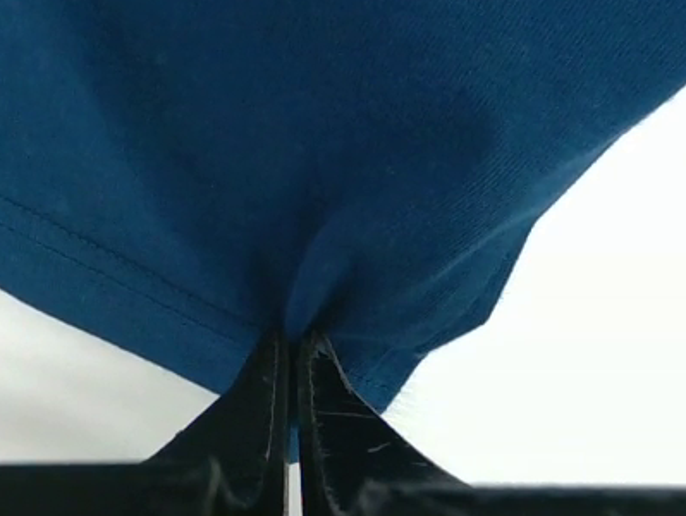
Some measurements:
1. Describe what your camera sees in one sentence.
Two dark gripper fingers are pinching a piece of dark blue fabric with a stitched hem, against a bright white background.
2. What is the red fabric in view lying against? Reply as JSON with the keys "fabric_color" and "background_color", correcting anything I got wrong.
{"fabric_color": "dark blue, not red", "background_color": "white"}
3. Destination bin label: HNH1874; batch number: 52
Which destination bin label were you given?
HNH1874
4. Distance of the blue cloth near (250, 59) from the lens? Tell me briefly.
It's 0.120 meters away.
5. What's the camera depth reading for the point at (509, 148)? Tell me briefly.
Estimated at 0.119 meters.
